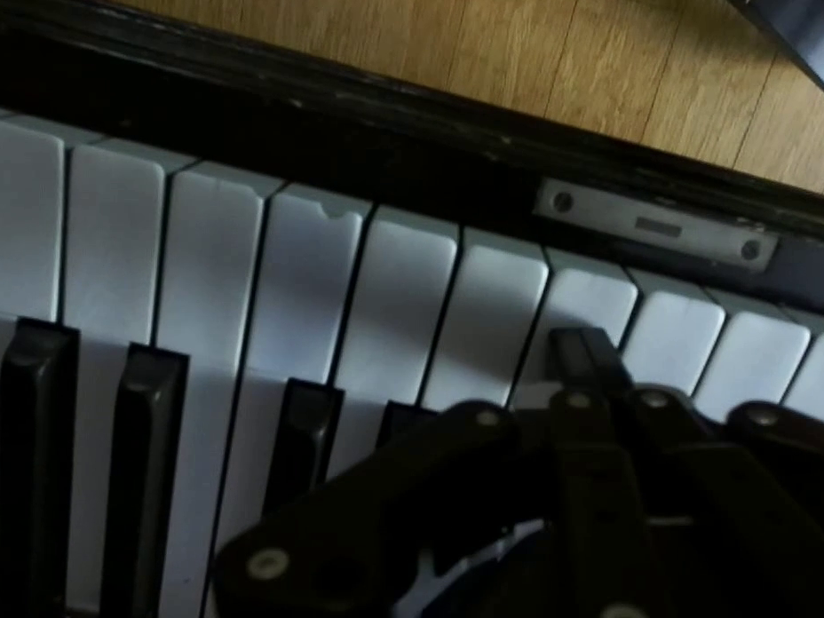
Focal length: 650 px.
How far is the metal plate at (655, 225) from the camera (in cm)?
18.4
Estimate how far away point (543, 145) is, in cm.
18.7
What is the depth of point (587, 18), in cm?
80.5
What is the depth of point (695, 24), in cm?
81.0
